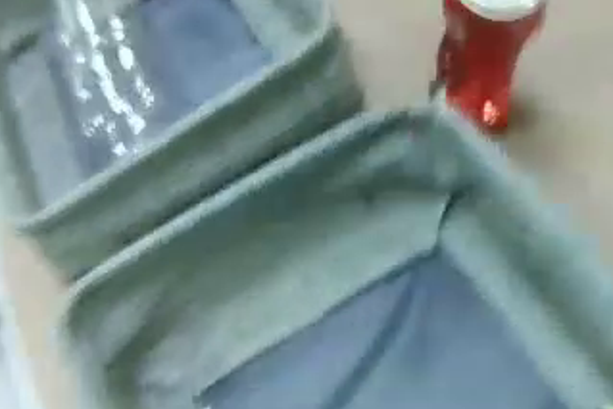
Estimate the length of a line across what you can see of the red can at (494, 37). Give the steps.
Real span ~ 4.2 cm
Edges: (445, 29), (525, 42)
Span in the image = sqrt((525 - 445)**2 + (42 - 29)**2) = 81 px
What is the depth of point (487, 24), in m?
0.33
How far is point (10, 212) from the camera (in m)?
0.35
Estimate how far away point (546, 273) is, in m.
0.33
